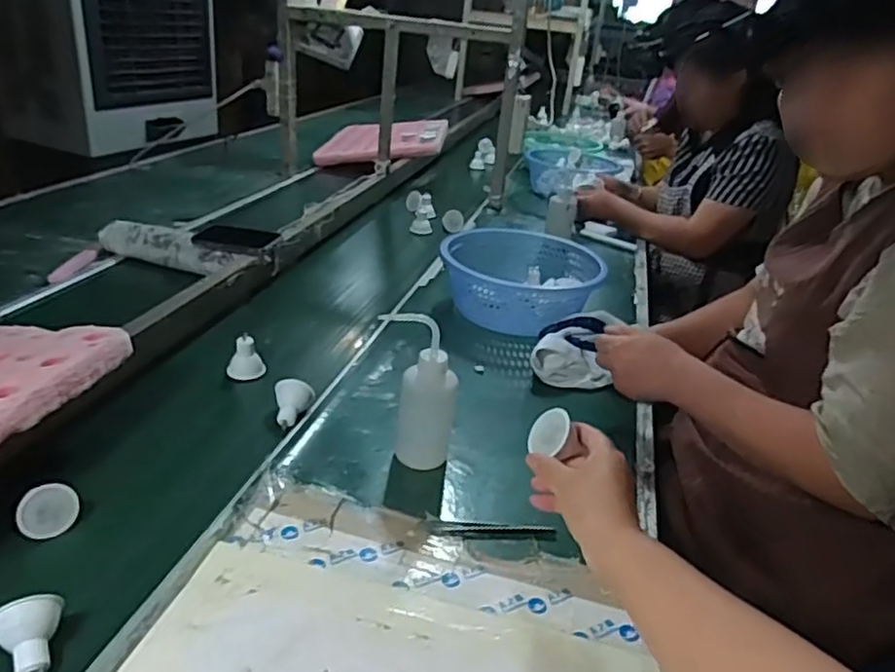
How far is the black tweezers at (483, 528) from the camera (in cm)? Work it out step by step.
Edges: (426, 526), (555, 533)
True size across the line of sight ≈ 13.0 cm
Size in the image = √((555 - 426)² + (533 - 526)²) = 129 px
Focal length ≈ 650 px
Distance = focal length · true size / size in the image = 650 · 13.0 / 129 = 65.5 cm
